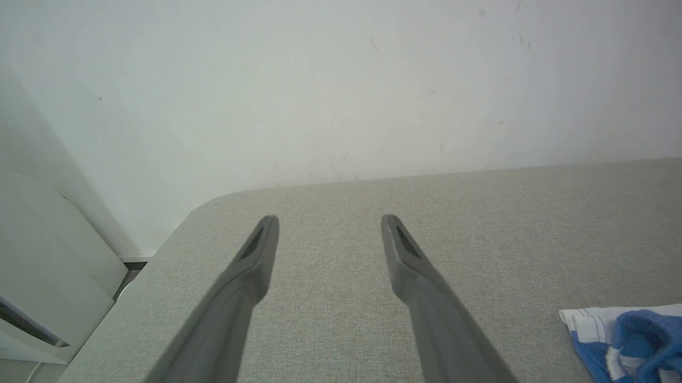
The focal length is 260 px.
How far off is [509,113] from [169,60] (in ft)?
2.431

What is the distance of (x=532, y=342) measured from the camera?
0.214 m

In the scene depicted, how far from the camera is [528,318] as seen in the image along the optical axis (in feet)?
0.751

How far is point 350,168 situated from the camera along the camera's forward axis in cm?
66.8

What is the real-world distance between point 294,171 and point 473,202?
438 mm

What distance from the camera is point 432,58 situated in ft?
1.671

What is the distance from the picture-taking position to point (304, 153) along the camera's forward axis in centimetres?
65.1

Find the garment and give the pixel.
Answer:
(634, 340)

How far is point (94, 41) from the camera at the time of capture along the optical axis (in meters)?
0.531

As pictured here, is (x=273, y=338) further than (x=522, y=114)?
No

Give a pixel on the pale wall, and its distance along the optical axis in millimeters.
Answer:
(341,80), 545 millimeters

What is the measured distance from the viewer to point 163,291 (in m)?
0.343

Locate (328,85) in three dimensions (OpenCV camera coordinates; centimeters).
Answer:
(-2.1, -21.2, 55.3)

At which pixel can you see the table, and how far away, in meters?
(480, 223), 0.343 meters

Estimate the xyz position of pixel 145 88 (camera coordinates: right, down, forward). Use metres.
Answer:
(-0.438, -0.222, 0.582)

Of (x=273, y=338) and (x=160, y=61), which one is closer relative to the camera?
(x=273, y=338)

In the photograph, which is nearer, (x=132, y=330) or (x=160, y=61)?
(x=132, y=330)

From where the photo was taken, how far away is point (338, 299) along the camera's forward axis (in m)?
0.280

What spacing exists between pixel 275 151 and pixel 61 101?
0.540m

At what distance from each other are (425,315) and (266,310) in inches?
10.47
